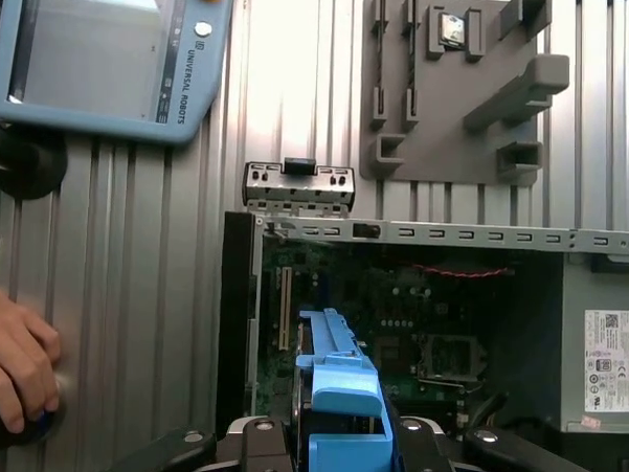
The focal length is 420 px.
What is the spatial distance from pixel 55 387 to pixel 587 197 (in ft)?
2.053

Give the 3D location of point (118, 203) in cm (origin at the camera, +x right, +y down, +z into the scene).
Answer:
(-21.5, -3.6, 45.0)

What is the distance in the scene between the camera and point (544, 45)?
498 mm

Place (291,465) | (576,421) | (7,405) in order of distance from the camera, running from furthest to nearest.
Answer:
1. (7,405)
2. (576,421)
3. (291,465)

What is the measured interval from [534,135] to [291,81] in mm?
291

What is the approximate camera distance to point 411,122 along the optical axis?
455 millimetres

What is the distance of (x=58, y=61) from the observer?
1.384ft

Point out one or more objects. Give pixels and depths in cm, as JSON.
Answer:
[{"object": "grey fixture", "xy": [464, 86], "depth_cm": 48.0}, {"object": "teach pendant", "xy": [97, 54], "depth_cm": 42.7}, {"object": "metal bracket", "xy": [298, 185], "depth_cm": 33.2}]

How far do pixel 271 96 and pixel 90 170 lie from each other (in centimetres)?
21.7

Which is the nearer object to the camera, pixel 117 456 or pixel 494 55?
pixel 117 456

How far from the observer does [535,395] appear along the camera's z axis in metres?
0.347

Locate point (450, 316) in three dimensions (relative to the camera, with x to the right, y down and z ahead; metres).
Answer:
(0.147, 0.087, 0.449)

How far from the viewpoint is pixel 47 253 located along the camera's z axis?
441 mm

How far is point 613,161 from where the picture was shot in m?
0.499

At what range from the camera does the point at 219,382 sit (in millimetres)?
281

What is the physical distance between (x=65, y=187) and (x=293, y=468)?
1.498ft

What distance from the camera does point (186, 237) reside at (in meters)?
0.455

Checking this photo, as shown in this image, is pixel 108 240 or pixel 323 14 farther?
pixel 323 14
